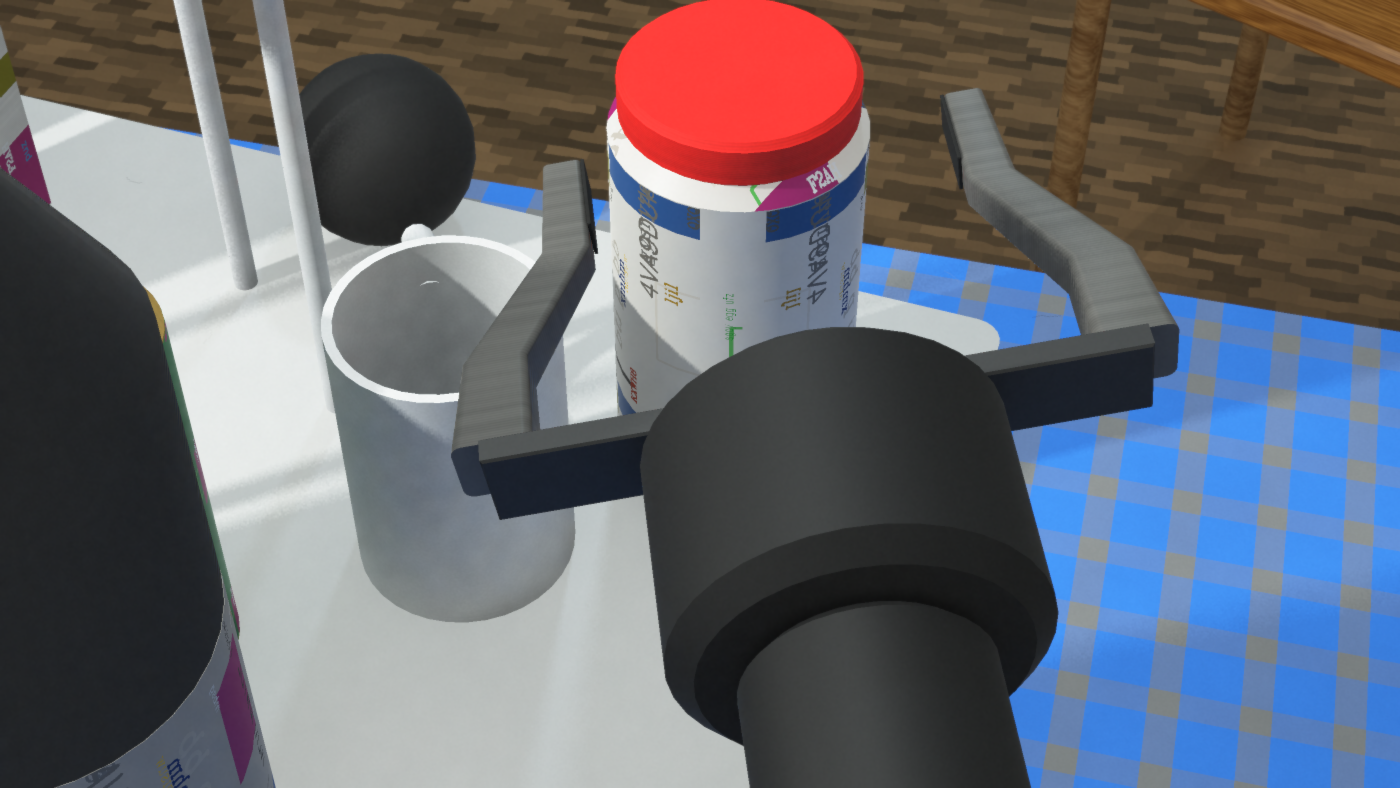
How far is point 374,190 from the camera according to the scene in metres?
0.720

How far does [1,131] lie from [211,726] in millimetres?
352

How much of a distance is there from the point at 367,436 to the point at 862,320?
0.208 metres

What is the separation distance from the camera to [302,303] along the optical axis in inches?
29.28

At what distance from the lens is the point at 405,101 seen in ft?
2.365

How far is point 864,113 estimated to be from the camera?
603 mm

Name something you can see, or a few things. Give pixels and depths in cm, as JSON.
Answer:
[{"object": "ball", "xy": [385, 147], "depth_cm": 71.6}, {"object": "jar", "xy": [731, 189], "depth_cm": 57.6}]

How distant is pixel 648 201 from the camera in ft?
1.923

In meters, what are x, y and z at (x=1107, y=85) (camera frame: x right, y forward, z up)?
(0.436, 2.296, 0.330)

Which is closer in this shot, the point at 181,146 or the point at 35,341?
the point at 35,341

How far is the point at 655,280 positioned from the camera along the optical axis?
606mm

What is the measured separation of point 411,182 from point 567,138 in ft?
5.001

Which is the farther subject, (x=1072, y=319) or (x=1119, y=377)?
(x=1072, y=319)

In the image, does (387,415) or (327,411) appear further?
(327,411)

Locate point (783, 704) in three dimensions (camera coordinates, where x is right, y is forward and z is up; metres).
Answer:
(0.014, 0.356, -0.051)

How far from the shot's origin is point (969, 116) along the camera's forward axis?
459 millimetres

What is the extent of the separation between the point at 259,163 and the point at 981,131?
40.8 cm

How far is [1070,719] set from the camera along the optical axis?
62.5 centimetres
